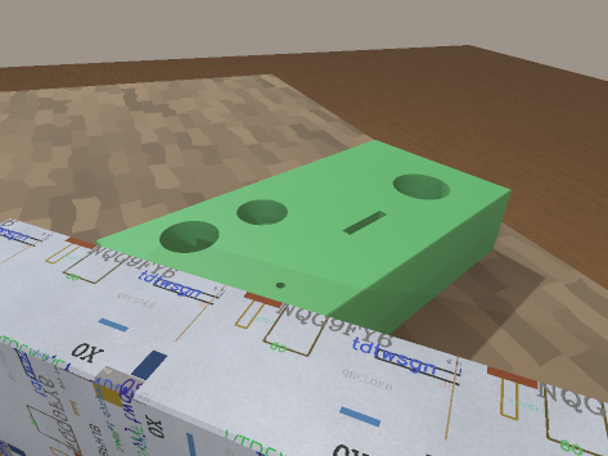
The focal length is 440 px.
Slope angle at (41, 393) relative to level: 90 deg
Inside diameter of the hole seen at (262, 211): 2.9 cm
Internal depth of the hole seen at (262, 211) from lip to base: 1.2 cm
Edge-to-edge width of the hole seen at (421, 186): 3.7 cm
